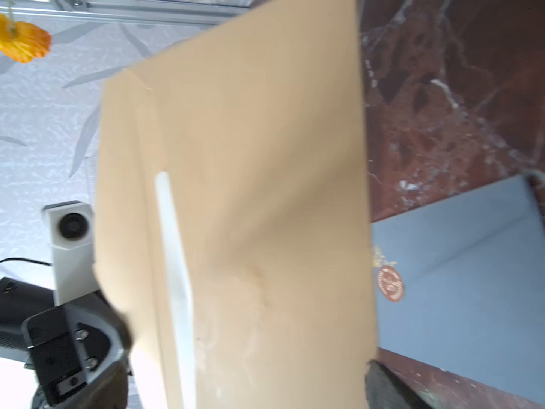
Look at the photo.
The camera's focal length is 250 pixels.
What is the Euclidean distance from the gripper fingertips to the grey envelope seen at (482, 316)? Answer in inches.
6.3
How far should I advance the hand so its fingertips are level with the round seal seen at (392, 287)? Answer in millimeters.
117
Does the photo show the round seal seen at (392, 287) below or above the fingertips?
above
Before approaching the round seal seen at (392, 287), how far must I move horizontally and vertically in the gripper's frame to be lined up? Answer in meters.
0.129 to the right; 0.057 down
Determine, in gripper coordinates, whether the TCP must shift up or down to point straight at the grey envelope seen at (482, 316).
down
